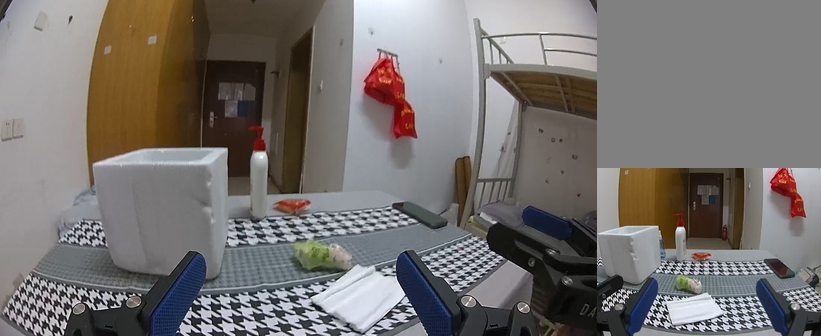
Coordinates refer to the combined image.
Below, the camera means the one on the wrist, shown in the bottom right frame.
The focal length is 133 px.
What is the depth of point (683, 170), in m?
2.85
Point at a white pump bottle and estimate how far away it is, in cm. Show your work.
Location: (680, 244)
Opposite edges: (679, 213), (681, 261)
Apparent span = √((681 − 679)² + (261 − 213)²) = 48 px
Real span ≈ 20.2 cm
Distance from the camera = focal length × real span ÷ apparent span = 133 × 20.2 ÷ 48 = 56.0 cm
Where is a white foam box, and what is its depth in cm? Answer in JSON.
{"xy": [631, 252], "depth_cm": 33.8}
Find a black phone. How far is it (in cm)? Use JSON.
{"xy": [779, 268], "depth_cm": 46.4}
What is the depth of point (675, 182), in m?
2.32
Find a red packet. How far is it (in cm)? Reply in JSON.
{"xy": [701, 256], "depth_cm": 57.5}
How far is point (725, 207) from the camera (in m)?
3.96
